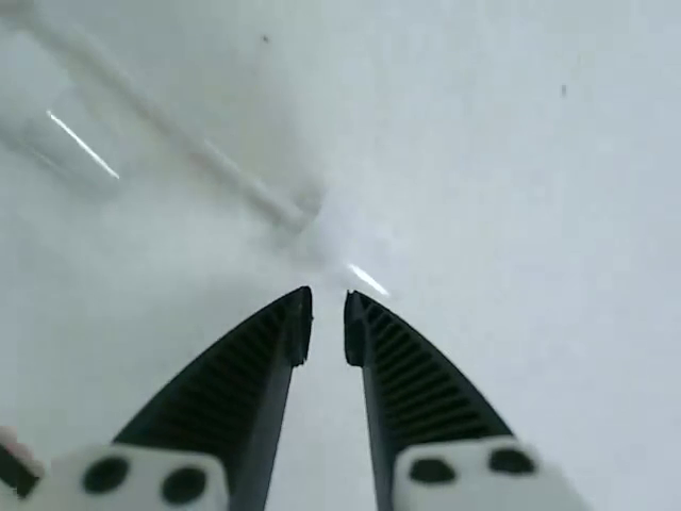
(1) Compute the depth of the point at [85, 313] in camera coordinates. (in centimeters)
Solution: 16.7
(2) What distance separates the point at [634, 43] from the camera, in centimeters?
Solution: 14.5
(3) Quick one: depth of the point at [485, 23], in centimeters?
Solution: 14.0
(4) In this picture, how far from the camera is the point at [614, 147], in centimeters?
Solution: 15.7
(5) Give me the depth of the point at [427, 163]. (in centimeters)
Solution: 15.6
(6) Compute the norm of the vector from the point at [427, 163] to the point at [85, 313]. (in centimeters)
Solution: 12.7
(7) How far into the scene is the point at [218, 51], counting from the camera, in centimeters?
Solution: 14.1
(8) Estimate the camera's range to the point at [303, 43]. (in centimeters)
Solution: 14.2
